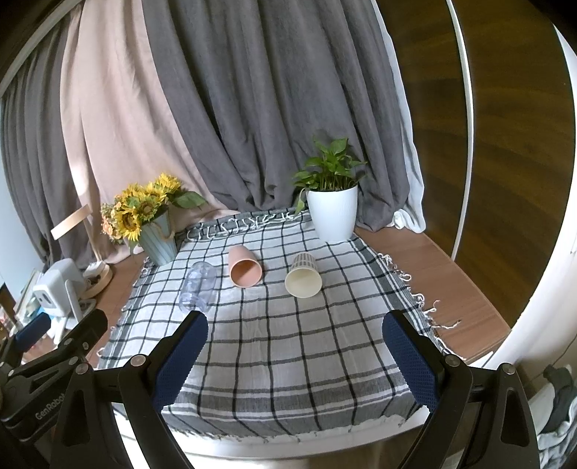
[INFO] the spot at (273, 372) vs the spot at (470, 258) farther: the spot at (470, 258)
[INFO] more distant of the spot at (410, 172) / the spot at (461, 178): the spot at (410, 172)
[INFO] the spot at (239, 239) depth from viewpoint: 73.1cm
[INFO] the spot at (387, 225)–the spot at (461, 178) distance: 29.7cm
